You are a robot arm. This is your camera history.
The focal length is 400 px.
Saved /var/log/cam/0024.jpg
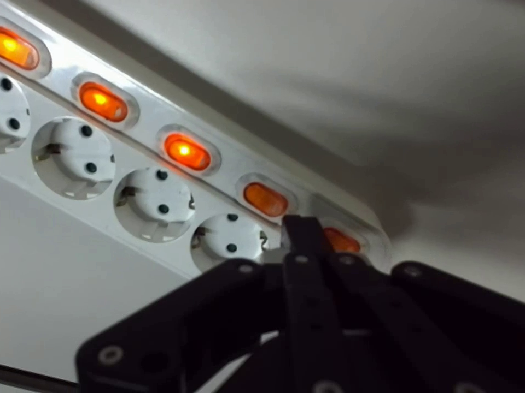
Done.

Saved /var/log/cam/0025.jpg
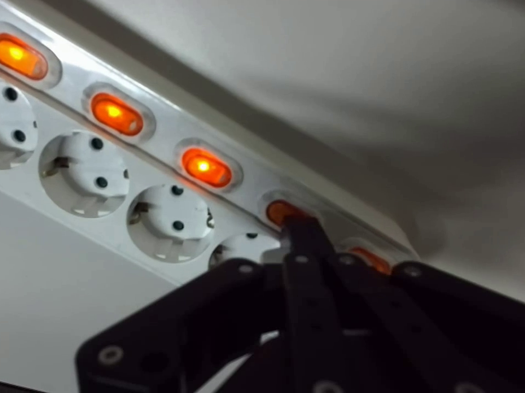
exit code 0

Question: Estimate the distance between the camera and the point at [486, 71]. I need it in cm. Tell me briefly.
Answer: About 18.4cm.

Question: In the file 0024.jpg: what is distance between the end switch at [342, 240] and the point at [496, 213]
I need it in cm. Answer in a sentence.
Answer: I get 9.6cm.

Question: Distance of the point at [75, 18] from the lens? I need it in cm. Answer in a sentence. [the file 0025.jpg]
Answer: I'd estimate 17.3cm.

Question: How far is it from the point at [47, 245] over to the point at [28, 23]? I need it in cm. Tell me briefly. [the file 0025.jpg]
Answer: About 13.0cm.

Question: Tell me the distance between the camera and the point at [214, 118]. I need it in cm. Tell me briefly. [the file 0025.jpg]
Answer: Estimated at 16.7cm.

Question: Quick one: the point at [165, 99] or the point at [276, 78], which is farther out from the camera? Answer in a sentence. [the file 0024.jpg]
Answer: My answer is the point at [276, 78].

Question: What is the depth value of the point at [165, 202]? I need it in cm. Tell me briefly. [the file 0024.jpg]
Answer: 20.2cm.

